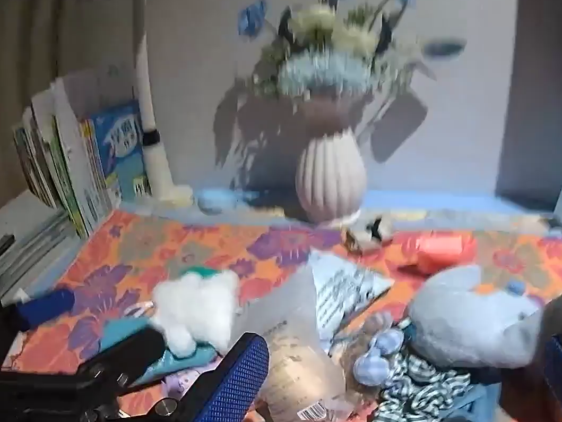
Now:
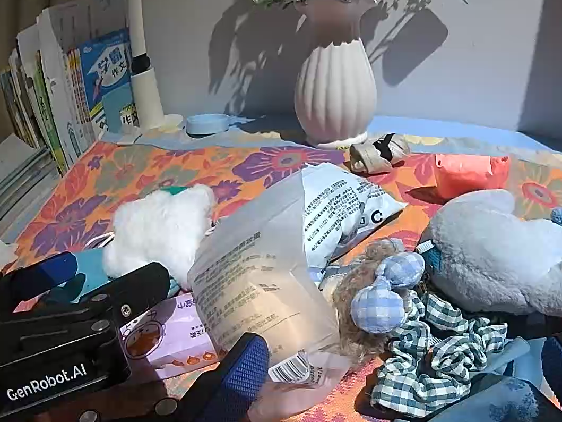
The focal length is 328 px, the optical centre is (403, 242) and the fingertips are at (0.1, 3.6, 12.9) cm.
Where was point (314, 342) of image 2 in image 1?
[328, 394]
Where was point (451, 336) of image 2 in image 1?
[425, 385]
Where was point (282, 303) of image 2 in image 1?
[304, 368]
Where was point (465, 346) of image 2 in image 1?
[435, 392]
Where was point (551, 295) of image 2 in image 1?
[496, 354]
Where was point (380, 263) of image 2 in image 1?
[372, 337]
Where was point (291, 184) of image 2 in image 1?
[304, 276]
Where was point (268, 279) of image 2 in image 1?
[294, 352]
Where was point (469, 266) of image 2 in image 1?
[435, 336]
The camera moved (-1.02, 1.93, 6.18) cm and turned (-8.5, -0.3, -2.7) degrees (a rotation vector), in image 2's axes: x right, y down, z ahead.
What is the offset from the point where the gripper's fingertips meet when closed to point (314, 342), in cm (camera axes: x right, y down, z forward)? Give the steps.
Match in image 1: (328, 394)
Lens distortion: too large to triangulate
Depth ≈ 11.8 cm
Right of the camera ≈ -3.4 cm
Down from the camera ≈ 3.8 cm
Offset = (right, down, depth) - fingertips = (-3.4, 3.8, 11.8) - (0.1, 3.6, 12.9) = (-3.5, 0.2, -1.1) cm
Between the fingers? maybe
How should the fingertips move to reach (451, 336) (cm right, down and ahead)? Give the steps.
Match in image 1: (425, 385)
Lens distortion: small
Without the rotation = (425, 385) rotated by (8.5, 0.3, 2.7) degrees = (420, 331)
Disparity in x = 420 - 451 = -31 px
Pixels from centre = 420 - 403 = 17 px
Depth = (focal length · move right - pixels from centre · move ahead) / disparity = (328 · (-1.02) - 17 · 6.18) / (-31) = (-334.56 - 105.06) / (-31) = -439.62 / (-31) = 14.2 cm
Right of the camera ≈ 2.2 cm
Down from the camera ≈ 4.2 cm
Offset = (right, down, depth) - fingertips = (2.2, 4.2, 14.2) - (0.1, 3.6, 12.9) = (2.1, 0.6, 1.3) cm
Between the fingers? maybe
